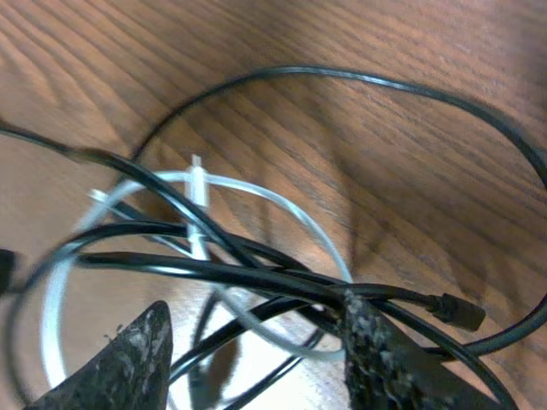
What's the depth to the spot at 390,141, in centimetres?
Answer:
18 cm
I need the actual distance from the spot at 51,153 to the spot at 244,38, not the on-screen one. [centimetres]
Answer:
14 cm
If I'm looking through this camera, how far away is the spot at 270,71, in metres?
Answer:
0.20 m
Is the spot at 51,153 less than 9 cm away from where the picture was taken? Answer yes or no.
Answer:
no
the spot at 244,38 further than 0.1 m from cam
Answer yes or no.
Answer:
yes
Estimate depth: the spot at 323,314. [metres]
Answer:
0.15 m
